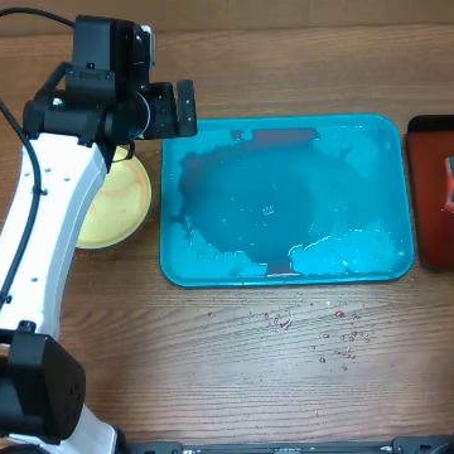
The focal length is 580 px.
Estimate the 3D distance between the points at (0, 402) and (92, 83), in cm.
30.6
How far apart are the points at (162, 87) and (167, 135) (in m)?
0.06
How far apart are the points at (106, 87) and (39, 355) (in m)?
0.28
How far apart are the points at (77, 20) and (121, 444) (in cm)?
49.2
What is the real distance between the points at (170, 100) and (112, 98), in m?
0.15
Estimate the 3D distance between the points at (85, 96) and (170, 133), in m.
0.18
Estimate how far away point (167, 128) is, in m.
0.69
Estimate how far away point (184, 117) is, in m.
0.71
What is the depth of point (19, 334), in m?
0.42
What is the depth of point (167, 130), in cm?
69.4
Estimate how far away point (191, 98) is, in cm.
70.0
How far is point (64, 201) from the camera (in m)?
0.48
